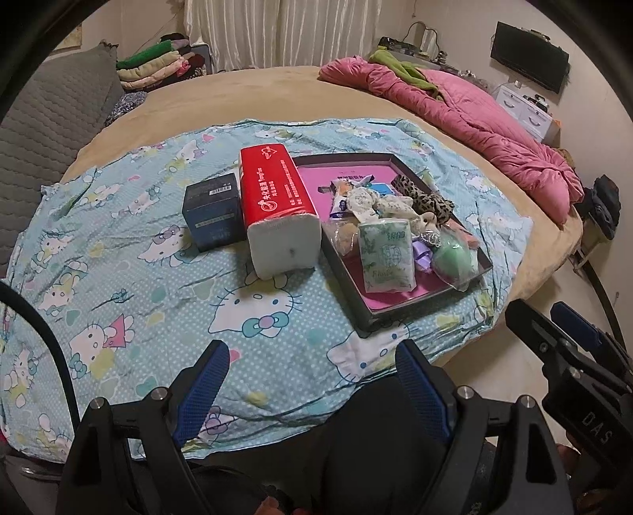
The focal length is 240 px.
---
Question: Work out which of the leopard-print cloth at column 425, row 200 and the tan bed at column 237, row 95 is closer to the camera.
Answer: The leopard-print cloth.

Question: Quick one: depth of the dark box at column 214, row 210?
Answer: About 28.2 cm.

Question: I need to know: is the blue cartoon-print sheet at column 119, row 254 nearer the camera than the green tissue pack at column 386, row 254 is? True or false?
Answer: False.

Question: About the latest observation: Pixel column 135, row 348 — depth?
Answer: About 21.7 cm.

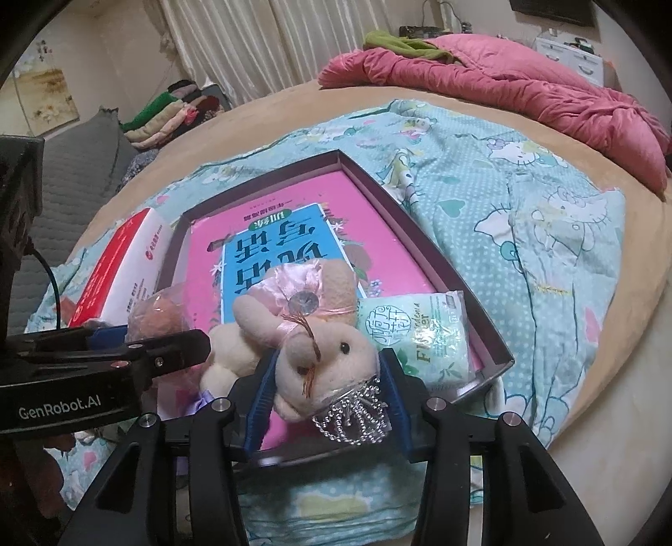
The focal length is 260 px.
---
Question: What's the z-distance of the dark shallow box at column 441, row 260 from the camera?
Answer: About 15.8 cm.

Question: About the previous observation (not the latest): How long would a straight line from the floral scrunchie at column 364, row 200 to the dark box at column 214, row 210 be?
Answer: About 19.1 cm.

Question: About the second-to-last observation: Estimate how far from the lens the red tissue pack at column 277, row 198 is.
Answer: About 24.6 cm.

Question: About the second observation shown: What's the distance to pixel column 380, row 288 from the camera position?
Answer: About 18.8 cm.

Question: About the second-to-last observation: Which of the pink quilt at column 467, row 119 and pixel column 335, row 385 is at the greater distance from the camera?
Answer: The pink quilt at column 467, row 119.

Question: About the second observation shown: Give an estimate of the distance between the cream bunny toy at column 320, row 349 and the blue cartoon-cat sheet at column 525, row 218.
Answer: About 22.2 cm.

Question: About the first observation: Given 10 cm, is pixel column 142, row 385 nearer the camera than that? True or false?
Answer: False.

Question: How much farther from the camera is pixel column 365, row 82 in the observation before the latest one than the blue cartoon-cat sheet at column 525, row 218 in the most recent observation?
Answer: 65.8 cm.

